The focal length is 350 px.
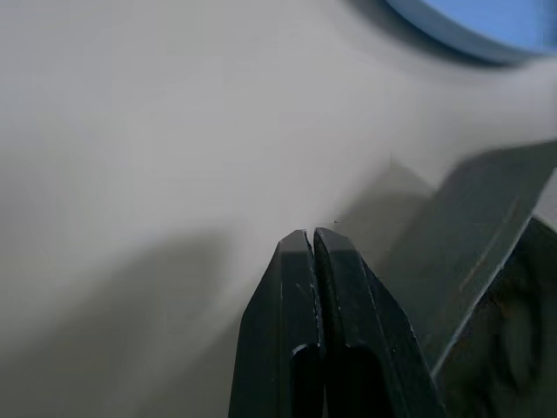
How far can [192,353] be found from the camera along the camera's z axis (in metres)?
0.112

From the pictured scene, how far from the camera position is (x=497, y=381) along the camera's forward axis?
0.403ft

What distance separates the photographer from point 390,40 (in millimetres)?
208

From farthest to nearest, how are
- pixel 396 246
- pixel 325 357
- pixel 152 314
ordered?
pixel 396 246
pixel 152 314
pixel 325 357

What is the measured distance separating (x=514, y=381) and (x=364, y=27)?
0.645 feet

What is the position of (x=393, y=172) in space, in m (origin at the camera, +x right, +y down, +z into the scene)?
(0.056, -0.019, 0.167)

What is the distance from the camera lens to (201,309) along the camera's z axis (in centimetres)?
11.8

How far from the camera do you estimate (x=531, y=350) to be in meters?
0.127

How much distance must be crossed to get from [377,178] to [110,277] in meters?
0.120

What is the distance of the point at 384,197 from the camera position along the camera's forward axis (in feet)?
0.523

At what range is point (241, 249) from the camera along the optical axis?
13.1 centimetres

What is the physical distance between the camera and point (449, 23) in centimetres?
18.5

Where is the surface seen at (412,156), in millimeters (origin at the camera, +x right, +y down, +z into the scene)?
(68, -28, 174)

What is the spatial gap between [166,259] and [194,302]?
0.019 metres

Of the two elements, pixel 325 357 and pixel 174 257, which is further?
pixel 174 257

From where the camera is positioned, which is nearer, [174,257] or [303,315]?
[303,315]

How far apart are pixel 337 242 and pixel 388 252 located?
7.1cm

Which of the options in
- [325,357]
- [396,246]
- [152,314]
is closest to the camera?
[325,357]

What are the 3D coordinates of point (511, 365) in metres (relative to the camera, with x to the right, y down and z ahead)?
(0.086, 0.057, 0.125)

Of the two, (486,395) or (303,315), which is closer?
(303,315)

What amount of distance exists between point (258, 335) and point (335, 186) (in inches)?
4.11

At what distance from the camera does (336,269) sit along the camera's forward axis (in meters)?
0.072

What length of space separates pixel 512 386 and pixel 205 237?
0.125m
